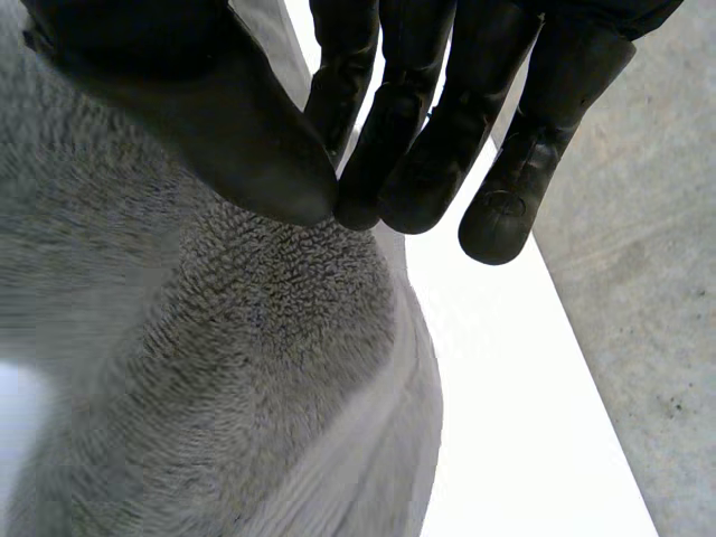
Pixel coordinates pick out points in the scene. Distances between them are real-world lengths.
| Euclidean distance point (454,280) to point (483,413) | 13.0 centimetres. |
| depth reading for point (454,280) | 44.4 centimetres. |
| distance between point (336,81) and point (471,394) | 31.6 centimetres. |
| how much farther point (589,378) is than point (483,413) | 18.6 centimetres. |
